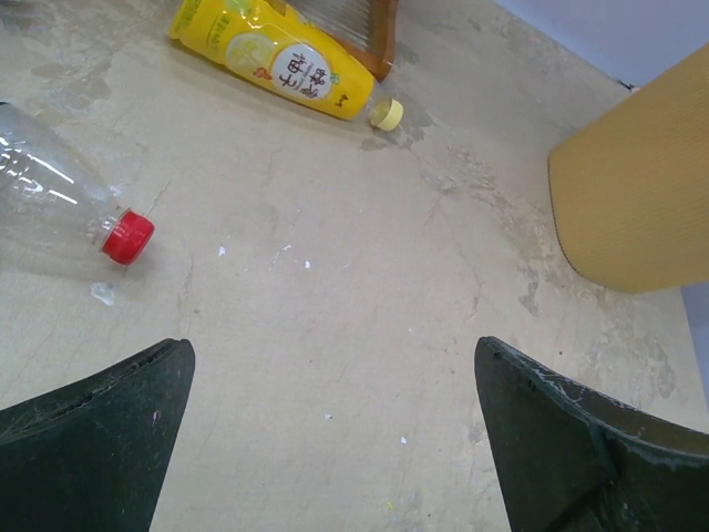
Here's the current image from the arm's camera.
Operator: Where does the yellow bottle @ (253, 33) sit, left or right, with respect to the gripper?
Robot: left
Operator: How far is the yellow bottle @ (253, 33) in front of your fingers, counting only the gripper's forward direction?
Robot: 11.7 inches
